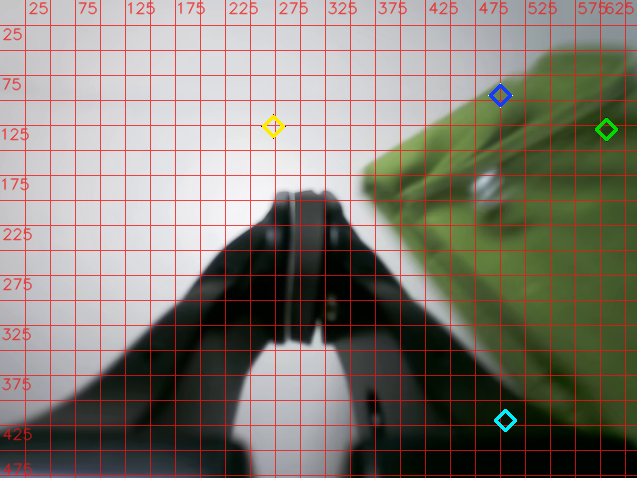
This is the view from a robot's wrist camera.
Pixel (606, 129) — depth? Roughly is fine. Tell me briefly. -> The camera is 210 millimetres from pixel (606, 129).
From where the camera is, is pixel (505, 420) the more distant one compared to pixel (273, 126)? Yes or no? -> No
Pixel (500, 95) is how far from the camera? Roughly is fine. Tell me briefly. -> Close to 218 millimetres.
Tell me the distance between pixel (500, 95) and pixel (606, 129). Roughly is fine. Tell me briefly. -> Straight line: 60 millimetres.
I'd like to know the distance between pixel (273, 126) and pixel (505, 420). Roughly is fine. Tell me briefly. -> ~212 millimetres
